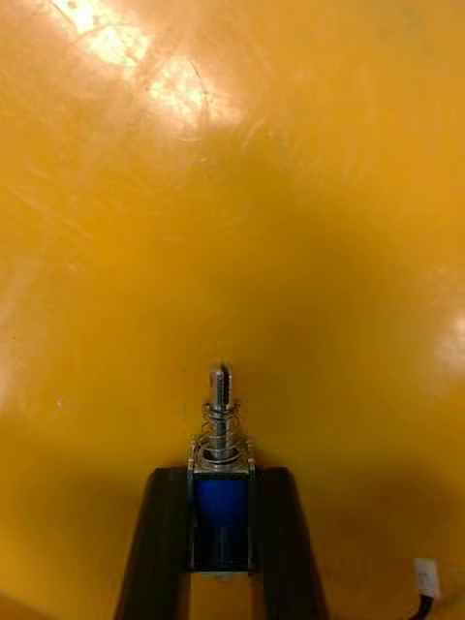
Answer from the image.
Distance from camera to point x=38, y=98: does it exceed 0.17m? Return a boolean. False
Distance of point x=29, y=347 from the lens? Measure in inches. 3.5in.
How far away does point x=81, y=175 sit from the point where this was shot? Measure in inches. 3.1in.
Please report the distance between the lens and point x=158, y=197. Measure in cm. 8.0cm.
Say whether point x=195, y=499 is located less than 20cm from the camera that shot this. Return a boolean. True
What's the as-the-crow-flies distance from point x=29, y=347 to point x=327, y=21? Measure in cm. 9.4cm.
